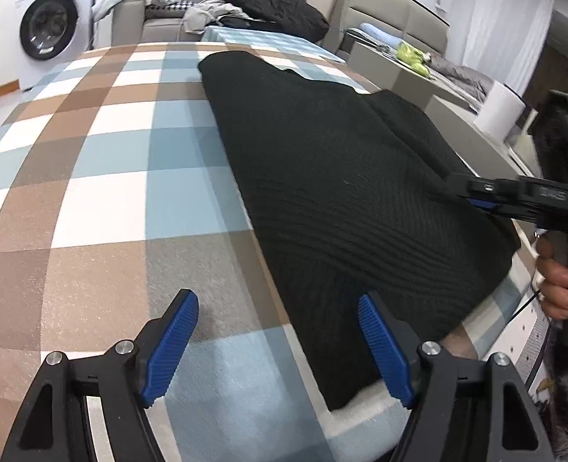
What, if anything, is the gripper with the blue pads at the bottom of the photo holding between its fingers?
It isn't holding anything between its fingers.

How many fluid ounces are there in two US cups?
16 fluid ounces

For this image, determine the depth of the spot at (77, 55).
127.8 cm

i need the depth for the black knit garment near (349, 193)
19.4 cm

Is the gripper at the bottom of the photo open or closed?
The gripper is open, with its two fingers spread apart.

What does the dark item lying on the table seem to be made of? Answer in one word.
Fabric

